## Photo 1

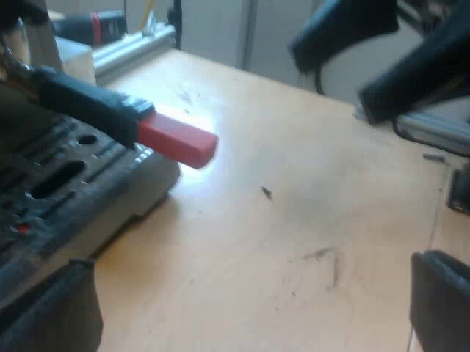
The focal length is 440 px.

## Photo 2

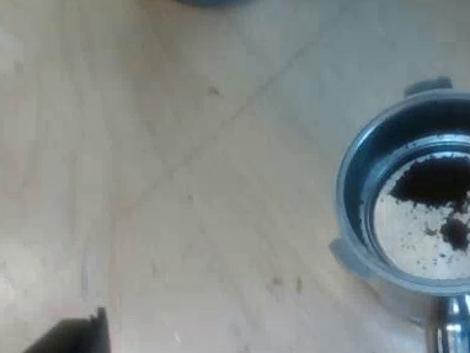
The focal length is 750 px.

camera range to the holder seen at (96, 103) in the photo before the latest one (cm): 29
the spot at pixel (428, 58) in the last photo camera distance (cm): 25
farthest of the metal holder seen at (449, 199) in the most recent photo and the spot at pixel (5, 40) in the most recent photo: spot at pixel (5, 40) in the most recent photo
